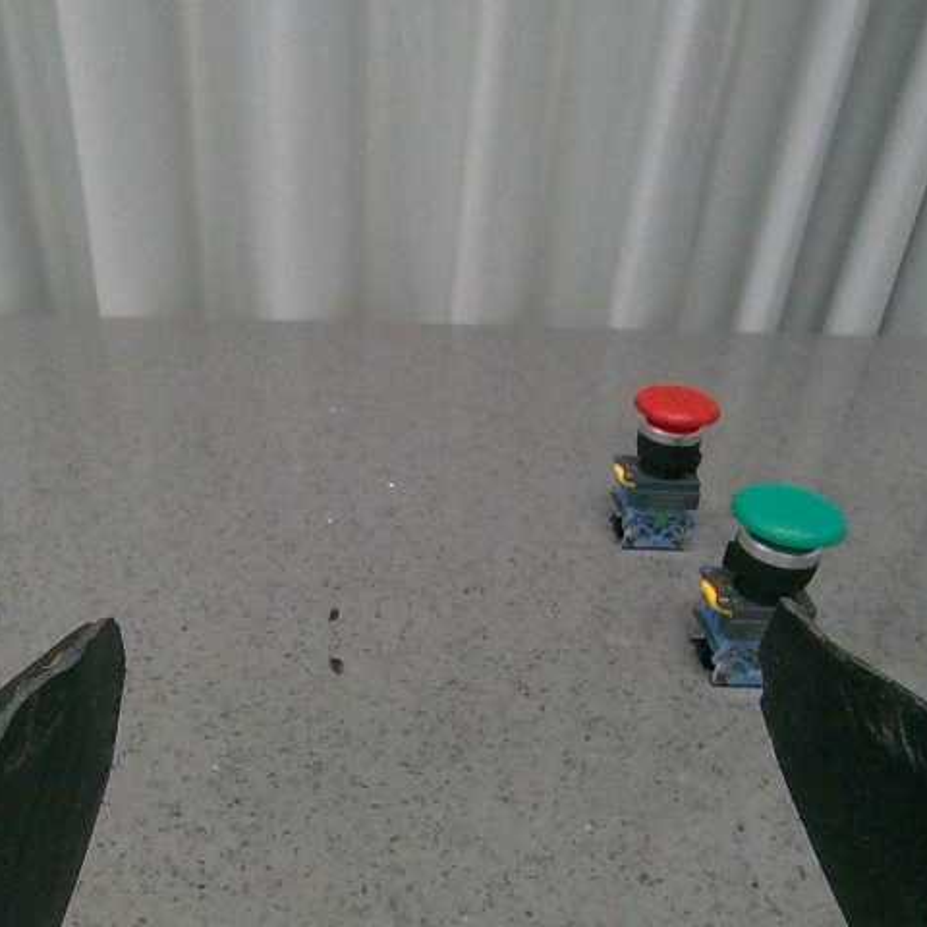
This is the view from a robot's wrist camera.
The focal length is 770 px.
fingertip-to-red button at <665, 464> distance ... 11.7 in
the green button at <763, 580> along-axis offset from the jaw tips ... 5.7 in
the green button at <763, 580> sideways correction ... right: 5.5 in
